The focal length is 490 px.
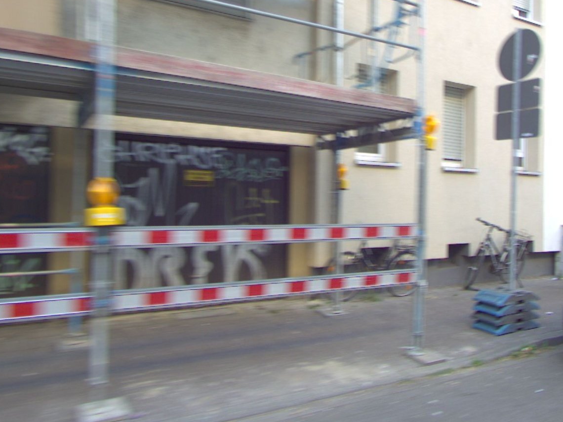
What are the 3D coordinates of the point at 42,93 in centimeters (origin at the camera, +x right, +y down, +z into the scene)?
(-219, -104, 448)

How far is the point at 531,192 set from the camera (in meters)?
9.25

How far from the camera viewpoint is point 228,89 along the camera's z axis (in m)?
4.08

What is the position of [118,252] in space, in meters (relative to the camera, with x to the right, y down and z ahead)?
(-1.91, 0.47, 5.78)

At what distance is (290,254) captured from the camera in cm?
689

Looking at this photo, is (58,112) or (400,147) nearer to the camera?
(58,112)

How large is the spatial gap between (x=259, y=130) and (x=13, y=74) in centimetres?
326

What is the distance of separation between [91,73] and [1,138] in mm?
2216

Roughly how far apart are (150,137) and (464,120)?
5515 millimetres

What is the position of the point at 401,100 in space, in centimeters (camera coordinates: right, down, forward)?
(189, -167, 757)

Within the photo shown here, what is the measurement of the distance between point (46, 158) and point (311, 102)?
3.06 metres

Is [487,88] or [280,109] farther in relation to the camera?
[487,88]

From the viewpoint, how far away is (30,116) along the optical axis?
17.2 feet

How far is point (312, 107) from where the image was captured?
478cm

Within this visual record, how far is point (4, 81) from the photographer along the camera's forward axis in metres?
4.24

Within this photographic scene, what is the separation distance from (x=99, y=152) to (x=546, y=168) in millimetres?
8283

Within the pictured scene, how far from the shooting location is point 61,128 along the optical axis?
5.39 m

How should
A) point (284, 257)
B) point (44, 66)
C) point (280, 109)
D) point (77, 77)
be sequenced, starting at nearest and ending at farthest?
1. point (44, 66)
2. point (77, 77)
3. point (280, 109)
4. point (284, 257)

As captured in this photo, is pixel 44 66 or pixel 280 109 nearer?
pixel 44 66

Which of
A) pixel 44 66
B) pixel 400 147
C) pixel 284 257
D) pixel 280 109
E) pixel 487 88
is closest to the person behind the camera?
pixel 44 66

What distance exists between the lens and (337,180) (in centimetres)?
629

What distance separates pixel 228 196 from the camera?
6400mm

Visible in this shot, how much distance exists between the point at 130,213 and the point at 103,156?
711mm
